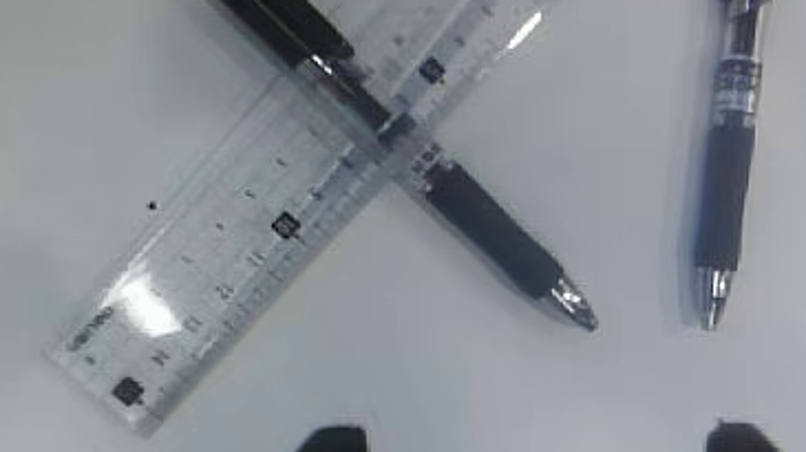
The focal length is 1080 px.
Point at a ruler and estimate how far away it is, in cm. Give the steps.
Pixel: (292, 175)
Edges: (272, 84), (374, 195)
Apparent span = sqrt((374 - 272)**2 + (195 - 84)**2) = 151 px
Actual span ~ 3.5 cm
Depth = focal length * actual span / apparent span = 1080 * 3.5 / 151 = 25.0 cm
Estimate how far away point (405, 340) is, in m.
0.262
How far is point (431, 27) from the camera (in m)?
0.262
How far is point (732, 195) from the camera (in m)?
0.283
